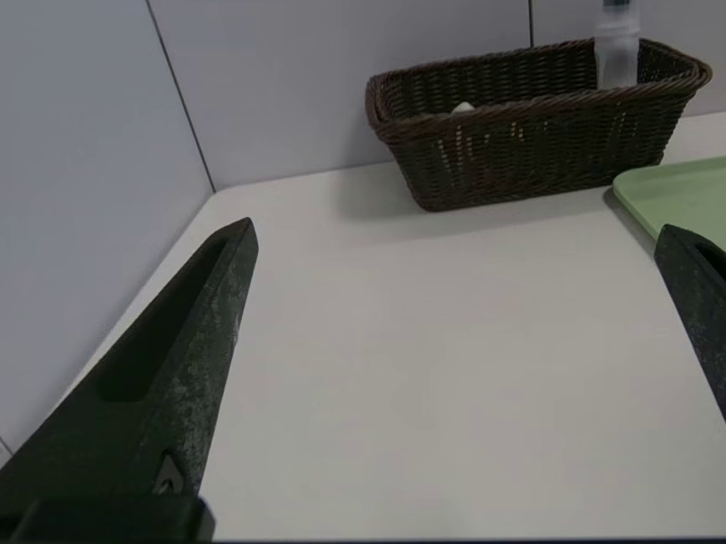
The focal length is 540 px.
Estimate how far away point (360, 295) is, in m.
0.408
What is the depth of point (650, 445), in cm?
25.3
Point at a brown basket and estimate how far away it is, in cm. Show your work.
Position in the image: (533, 133)
Edges: (388, 145), (691, 97)
Apparent size = √((691 − 388)² + (145 − 97)²) = 307 px
Actual size ≈ 25.7 cm
Depth = focal length × actual size / apparent size = 540 × 25.7 / 307 = 45.2 cm
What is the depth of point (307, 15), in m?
0.578
